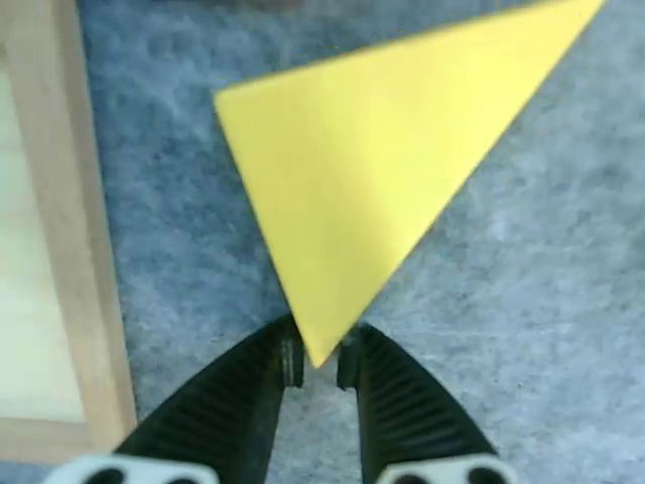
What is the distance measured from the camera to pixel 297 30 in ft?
0.269

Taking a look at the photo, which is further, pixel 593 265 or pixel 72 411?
pixel 72 411

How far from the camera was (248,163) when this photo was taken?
3.42 inches

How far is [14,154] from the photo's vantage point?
0.092m

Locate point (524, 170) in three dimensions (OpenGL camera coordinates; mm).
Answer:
(39, 15, -93)

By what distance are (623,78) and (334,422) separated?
109 mm

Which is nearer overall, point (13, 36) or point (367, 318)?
point (13, 36)

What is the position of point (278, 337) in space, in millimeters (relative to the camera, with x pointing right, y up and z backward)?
(-13, -22, -107)

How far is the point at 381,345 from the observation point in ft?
0.351

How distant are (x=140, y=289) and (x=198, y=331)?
1.7 centimetres

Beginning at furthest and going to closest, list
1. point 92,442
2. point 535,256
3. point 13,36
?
point 92,442
point 535,256
point 13,36

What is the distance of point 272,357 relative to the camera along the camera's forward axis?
102 mm

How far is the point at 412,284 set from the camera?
0.351 ft

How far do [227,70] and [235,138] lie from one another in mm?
13

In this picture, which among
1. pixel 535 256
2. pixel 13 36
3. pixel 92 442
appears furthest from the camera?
pixel 92 442

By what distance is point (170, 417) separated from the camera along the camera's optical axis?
0.084 meters

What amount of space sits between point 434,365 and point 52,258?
0.306 ft

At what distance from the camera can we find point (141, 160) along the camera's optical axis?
0.095 metres

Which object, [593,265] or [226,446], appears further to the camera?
[593,265]

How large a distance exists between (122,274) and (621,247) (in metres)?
0.114

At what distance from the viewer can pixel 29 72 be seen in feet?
0.258

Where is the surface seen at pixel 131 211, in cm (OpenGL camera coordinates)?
(-4.4, 0.7, -10.0)
